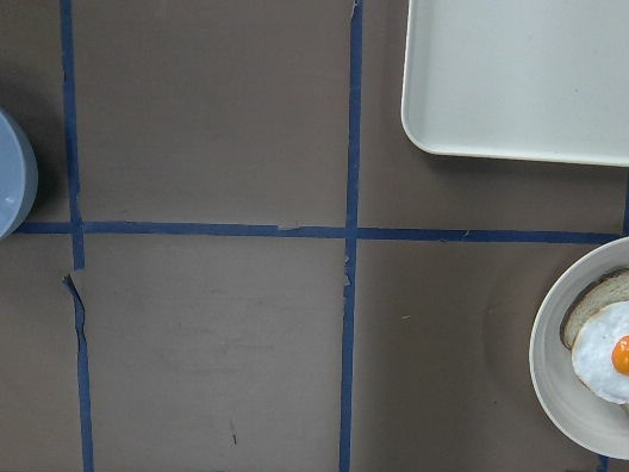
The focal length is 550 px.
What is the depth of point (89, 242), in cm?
48.4
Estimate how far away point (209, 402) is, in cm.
50.7
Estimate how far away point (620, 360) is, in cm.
46.4
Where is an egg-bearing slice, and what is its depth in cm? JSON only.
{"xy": [627, 346], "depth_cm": 46.4}
